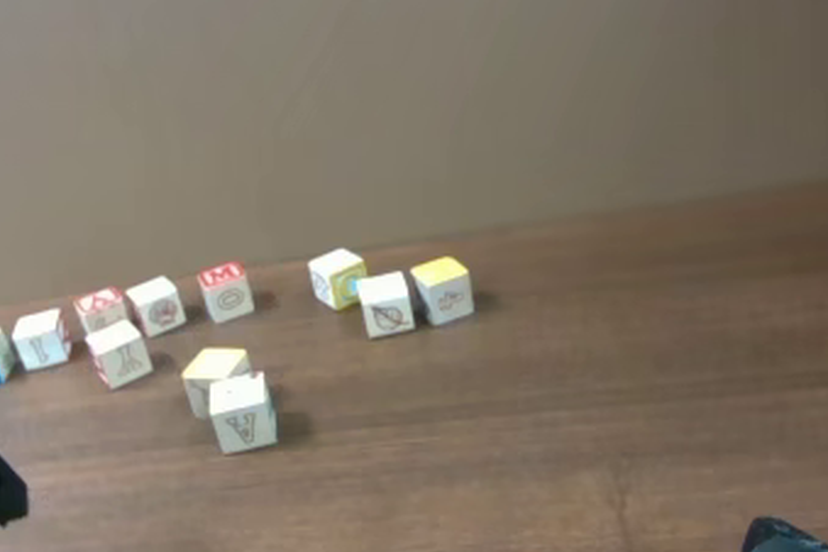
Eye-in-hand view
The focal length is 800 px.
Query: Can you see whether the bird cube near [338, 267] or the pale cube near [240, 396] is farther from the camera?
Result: The bird cube is deeper.
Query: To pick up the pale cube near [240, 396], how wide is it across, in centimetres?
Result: Somewhere near 3.3 cm.
